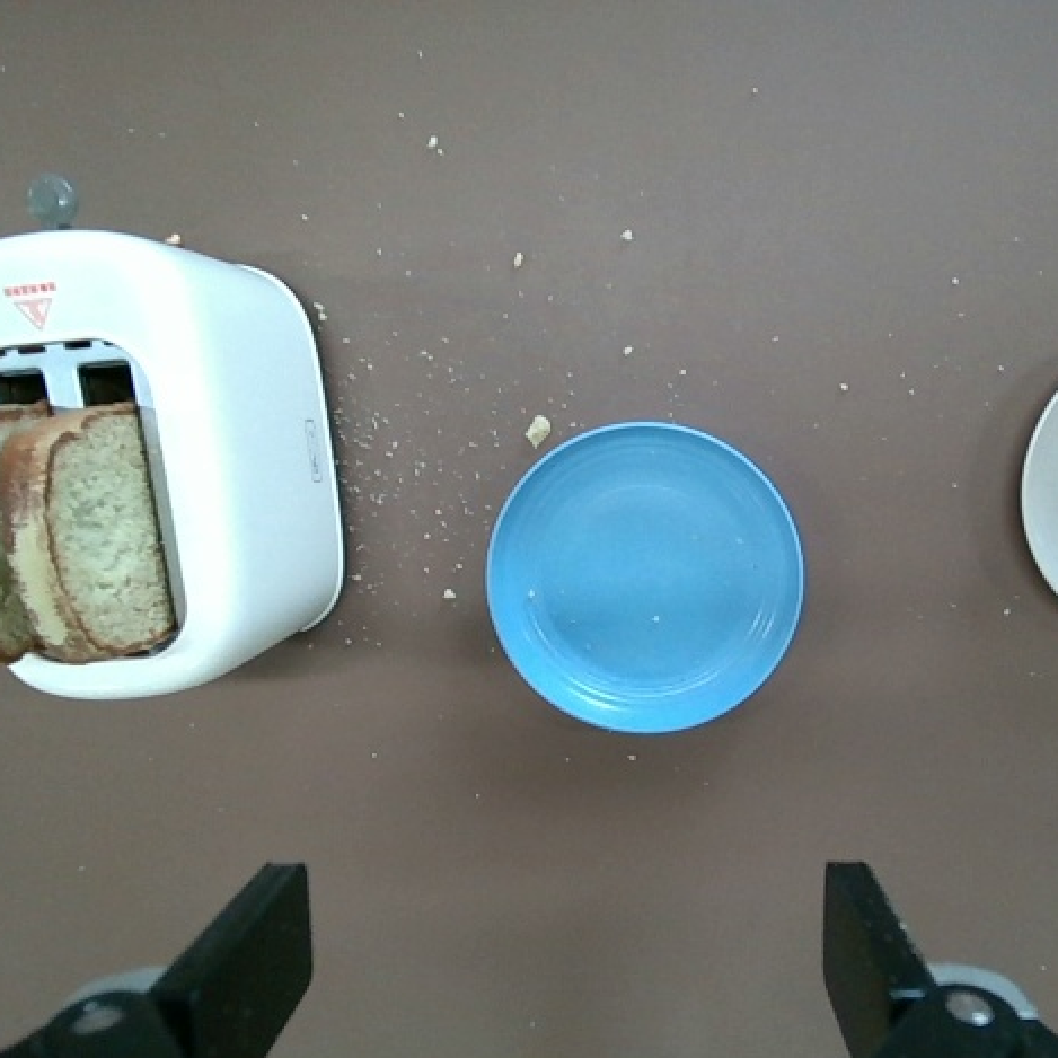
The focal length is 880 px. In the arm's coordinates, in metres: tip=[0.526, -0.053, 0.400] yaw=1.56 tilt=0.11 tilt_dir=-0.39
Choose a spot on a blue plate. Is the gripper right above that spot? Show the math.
Blue plate: at (646, 558)
Spot straight below the gripper: (634, 529)
Offset right in the image ≈ 0.006 m
Offset up in the image ≈ -0.019 m
Image right, in the arm's axes = (cos(yaw), sin(yaw)) = (cos(1.56), sin(1.56)) = (0.011, 1.000)
Image up, in the arm's axes = (-sin(yaw), cos(yaw)) = (-1.000, 0.011)
Move = offset right × image right + offset up × image up = 0.006 × (0.011, 1.000) + (-0.019) × (-1.000, 0.011) = (0.019, 0.006) m
New position = tip + move = (0.526, -0.053) + (0.019, 0.006) = (0.545, -0.047) m
Length of the move = √(0.019² + 0.006²) = 0.01992 m
Lined up (within 0.02 m)? 0.01992 < 0.02, so yes
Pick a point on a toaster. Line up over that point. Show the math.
Toaster: at (68, 316)
Spot straight below the gripper: (634, 529)
Offset right in the image ≈ -0.250 m
Offset up in the image ≈ 0.128 m
Image right, in the arm's axes = (cos(yaw), sin(yaw)) = (cos(1.56), sin(1.56)) = (0.011, 1.000)
Image up, in the arm's axes = (-sin(yaw), cos(yaw)) = (-1.000, 0.011)
Move = offset right × image right + offset up × image up = -0.250 × (0.011, 1.000) + 0.128 × (-1.000, 0.011) = (-0.131, -0.249) m
New position = tip + move = (0.526, -0.053) + (-0.131, -0.249) = (0.395, -0.302) m
Length of the move = √((-0.131)² + (-0.249)²) = 0.281 m
Lined up already (within 0.02 m)? 0.281 ≥ 0.02, so no
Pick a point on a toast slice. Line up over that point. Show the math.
Toast slice: at (73, 483)
Spot straight below the gripper: (634, 529)
Offset right in the image ≈ -0.224 m
Offset up in the image ≈ 0.058 m
Image right, in the arm's axes = (cos(yaw), sin(yaw)) = (cos(1.56), sin(1.56)) = (0.011, 1.000)
Image up, in the arm's axes = (-sin(yaw), cos(yaw)) = (-1.000, 0.011)
Move = offset right × image right + offset up × image up = -0.224 × (0.011, 1.000) + 0.058 × (-1.000, 0.011) = (-0.060, -0.223) m
New position = tip + move = (0.526, -0.053) + (-0.060, -0.223) = (0.466, -0.276) m
Length of the move = √((-0.060)² + (-0.223)²) = 0.231 m
Lined up already (within 0.02 m)? 0.231 ≥ 0.02, so no
